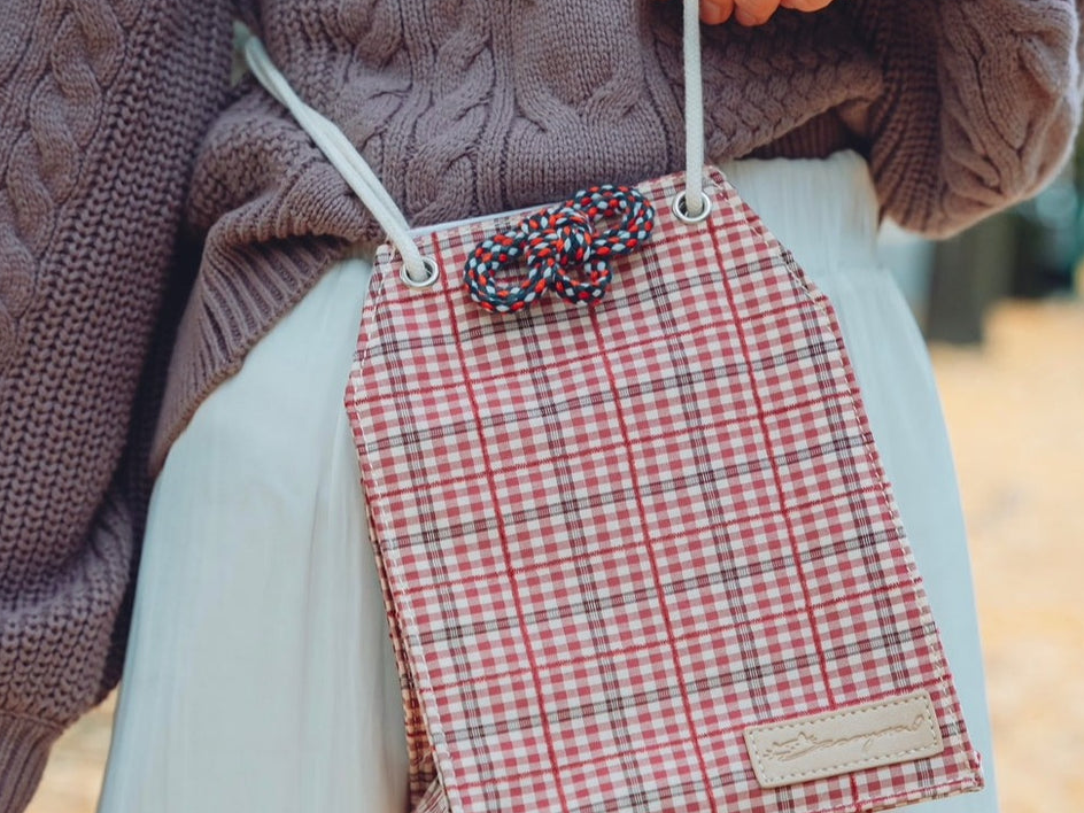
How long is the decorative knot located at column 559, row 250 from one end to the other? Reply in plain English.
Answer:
The longest measurement of the decorative knot located at column 559, row 250 is around 64 millimeters.
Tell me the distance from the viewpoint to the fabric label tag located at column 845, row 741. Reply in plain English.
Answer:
Relative to the camera, the fabric label tag located at column 845, row 741 sits at a depth of 678 millimeters.
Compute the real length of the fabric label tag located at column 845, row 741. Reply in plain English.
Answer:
Judging from the image, the fabric label tag located at column 845, row 741 is about 58 millimeters long.
